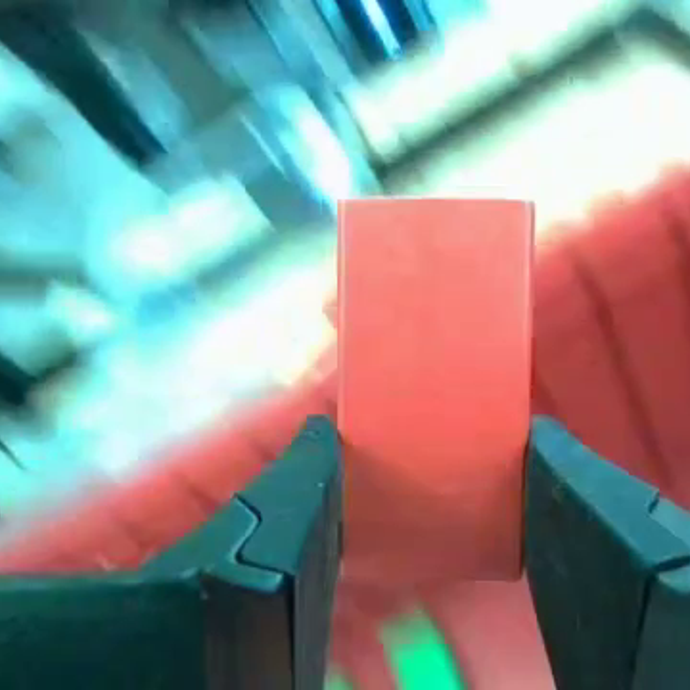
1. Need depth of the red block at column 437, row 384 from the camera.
96 millimetres
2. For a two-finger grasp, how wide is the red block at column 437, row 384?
29 millimetres
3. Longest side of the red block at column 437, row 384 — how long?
60 millimetres
